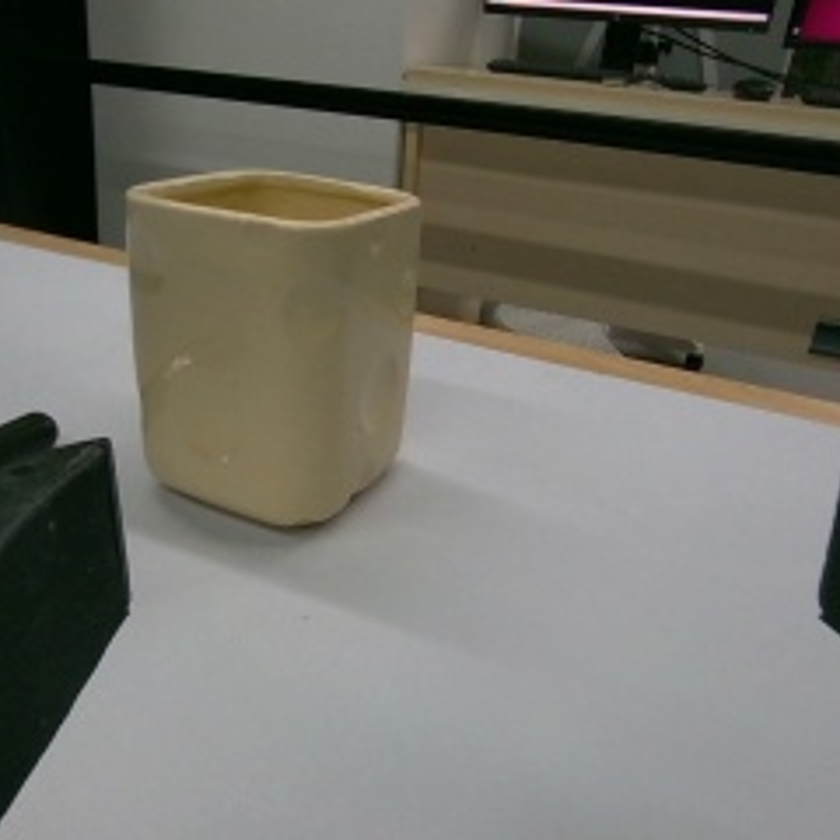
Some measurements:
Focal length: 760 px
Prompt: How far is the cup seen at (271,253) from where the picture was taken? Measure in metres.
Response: Its depth is about 0.219 metres.

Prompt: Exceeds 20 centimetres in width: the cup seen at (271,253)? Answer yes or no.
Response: no

